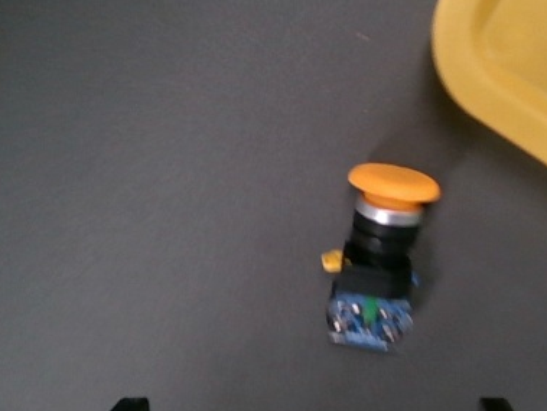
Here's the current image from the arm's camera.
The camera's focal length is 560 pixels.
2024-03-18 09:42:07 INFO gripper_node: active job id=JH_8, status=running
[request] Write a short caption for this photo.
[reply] An orange-capped push button lies on a dark grey surface near a yellow container.
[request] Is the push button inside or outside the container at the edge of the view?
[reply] Outside.
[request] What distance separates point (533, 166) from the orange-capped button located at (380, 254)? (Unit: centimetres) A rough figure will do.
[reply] Approximately 8 cm
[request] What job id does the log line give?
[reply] The job id is JH_8.
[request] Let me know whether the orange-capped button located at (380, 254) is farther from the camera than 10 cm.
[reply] Yes
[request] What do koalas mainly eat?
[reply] Eucalyptus leaves.
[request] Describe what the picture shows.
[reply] A push button with an orange mushroom-shaped cap, a black body and a blue base lies on a plain grey surface, with part of a yellow plastic container in the top right corner.
